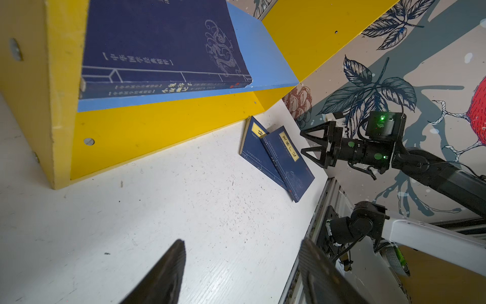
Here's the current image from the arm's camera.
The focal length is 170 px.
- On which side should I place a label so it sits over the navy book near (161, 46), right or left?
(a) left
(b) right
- a
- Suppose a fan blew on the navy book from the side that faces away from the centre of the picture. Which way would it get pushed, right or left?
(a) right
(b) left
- a
